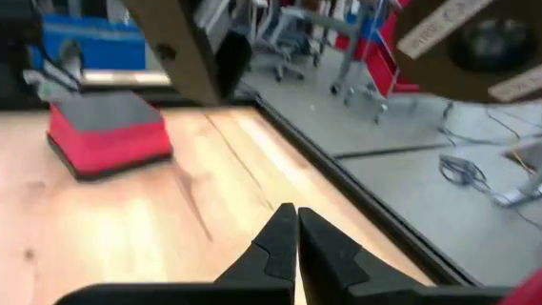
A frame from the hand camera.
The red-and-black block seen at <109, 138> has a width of 12.9 cm.
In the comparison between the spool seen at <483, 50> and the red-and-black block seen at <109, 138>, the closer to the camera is the spool.
